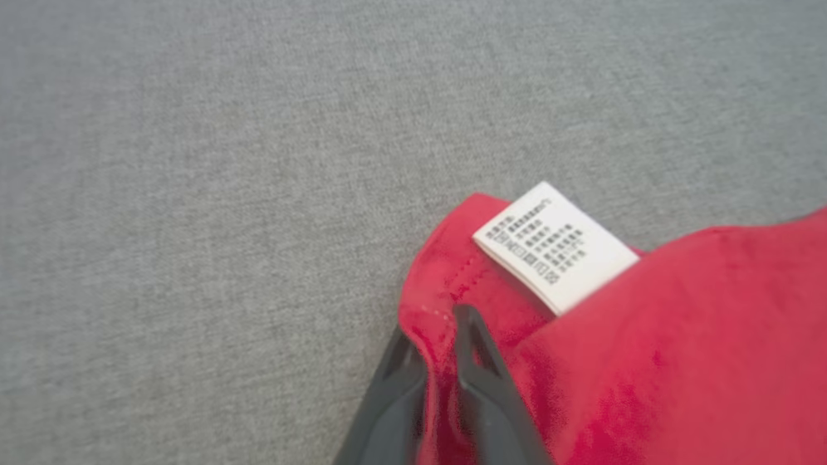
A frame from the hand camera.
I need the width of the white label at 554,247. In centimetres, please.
About 3.1 centimetres
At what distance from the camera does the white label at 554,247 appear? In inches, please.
About 4.1 inches
